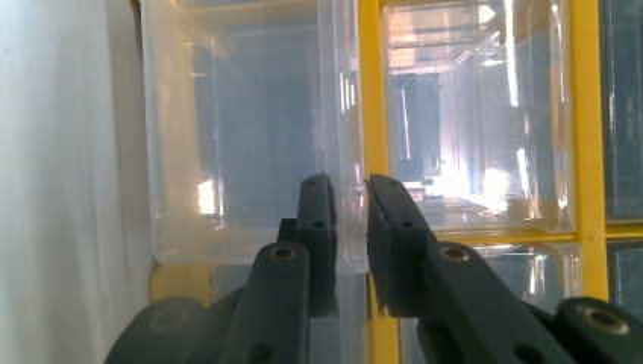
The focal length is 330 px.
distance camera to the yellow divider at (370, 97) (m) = 0.15
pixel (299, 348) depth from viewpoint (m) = 0.05
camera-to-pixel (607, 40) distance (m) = 0.15
